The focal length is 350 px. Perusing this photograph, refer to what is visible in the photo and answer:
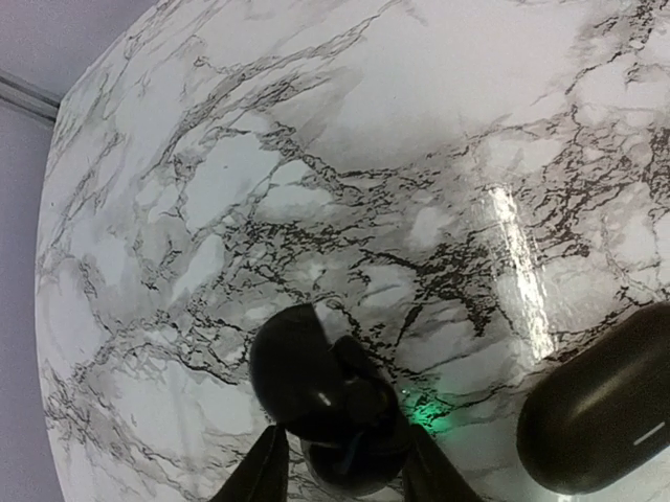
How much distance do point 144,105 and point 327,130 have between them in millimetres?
156

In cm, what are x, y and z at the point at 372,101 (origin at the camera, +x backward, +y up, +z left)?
(-13.0, 6.2, -1.2)

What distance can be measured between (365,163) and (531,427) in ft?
0.336

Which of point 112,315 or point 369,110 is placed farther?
point 112,315

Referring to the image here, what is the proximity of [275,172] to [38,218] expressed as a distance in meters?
0.311

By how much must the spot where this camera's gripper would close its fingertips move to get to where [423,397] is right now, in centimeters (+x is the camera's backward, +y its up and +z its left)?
(-1.3, 0.8, -2.5)

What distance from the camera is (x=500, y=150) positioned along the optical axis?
10.8 centimetres

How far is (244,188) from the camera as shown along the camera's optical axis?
5.87 inches

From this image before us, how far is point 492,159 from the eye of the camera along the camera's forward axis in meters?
0.109

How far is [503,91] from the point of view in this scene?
0.110 metres

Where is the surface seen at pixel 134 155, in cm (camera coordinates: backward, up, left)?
(-19.6, 6.7, 13.4)

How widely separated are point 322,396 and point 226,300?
7.2 cm

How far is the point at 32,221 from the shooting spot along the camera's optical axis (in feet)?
0.996

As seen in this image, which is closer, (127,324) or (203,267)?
(203,267)

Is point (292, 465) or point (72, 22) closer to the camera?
point (292, 465)

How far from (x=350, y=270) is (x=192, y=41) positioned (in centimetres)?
19.9

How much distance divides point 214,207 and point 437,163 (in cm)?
10.0

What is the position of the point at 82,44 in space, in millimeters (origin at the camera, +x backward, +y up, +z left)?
(-280, 247, 300)

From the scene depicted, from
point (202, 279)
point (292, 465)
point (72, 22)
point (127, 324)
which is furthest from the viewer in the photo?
point (72, 22)

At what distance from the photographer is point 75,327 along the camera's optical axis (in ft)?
0.658

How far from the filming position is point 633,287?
0.084 metres

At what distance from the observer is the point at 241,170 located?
5.97 inches

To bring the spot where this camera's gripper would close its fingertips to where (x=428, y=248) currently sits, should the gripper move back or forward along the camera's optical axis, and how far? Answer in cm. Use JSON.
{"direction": "forward", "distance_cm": 2.0}

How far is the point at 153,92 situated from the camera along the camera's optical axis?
202mm

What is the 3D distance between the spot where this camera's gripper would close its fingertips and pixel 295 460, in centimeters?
4.1

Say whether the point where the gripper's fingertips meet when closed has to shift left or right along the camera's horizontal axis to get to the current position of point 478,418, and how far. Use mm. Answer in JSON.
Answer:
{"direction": "right", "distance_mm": 42}

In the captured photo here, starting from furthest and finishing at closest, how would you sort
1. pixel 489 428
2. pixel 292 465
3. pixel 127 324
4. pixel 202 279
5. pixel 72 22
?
pixel 72 22 > pixel 127 324 > pixel 202 279 > pixel 292 465 > pixel 489 428
